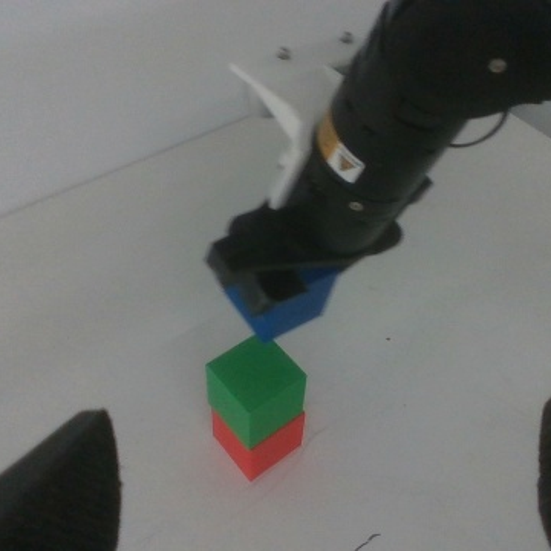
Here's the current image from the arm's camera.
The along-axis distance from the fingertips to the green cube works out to 12.3 inches.
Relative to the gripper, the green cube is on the left.
